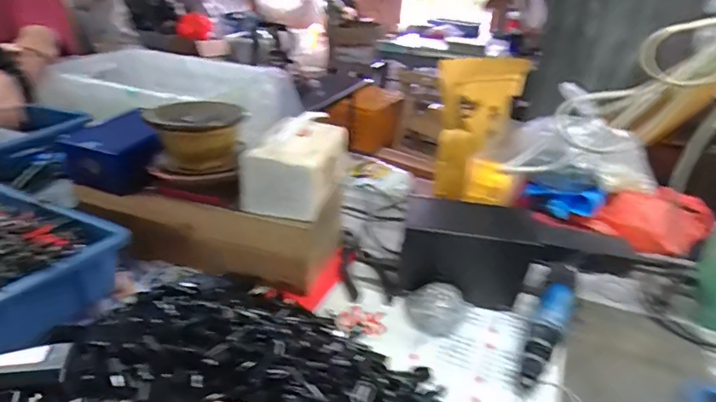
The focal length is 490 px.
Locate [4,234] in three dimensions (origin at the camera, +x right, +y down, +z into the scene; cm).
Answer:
(-38.3, 3.7, 52.6)

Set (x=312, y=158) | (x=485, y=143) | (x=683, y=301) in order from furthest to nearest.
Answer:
(x=485, y=143) → (x=683, y=301) → (x=312, y=158)

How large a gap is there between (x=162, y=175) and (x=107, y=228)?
0.096 meters

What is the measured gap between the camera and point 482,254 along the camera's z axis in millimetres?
570

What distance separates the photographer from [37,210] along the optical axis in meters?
0.621

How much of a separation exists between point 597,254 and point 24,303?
0.691 metres

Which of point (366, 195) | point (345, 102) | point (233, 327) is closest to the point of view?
point (233, 327)

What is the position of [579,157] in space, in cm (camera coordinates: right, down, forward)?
(36.0, -7.1, 79.0)

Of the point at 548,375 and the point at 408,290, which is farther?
the point at 408,290

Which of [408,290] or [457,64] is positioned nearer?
[408,290]

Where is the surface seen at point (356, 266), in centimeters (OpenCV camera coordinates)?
(-0.2, 9.0, 66.7)

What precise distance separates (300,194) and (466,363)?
0.860 feet

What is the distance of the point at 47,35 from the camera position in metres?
1.110

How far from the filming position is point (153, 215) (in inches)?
24.69

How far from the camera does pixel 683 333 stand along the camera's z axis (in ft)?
1.891

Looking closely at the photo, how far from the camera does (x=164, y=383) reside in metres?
0.425

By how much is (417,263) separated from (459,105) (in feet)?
1.352

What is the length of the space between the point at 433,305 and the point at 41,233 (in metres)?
0.451

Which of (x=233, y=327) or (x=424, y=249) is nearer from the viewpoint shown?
(x=233, y=327)

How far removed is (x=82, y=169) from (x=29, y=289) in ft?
0.600

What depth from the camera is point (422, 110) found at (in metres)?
2.515

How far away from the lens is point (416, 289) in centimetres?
59.0

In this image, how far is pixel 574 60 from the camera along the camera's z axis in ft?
5.669
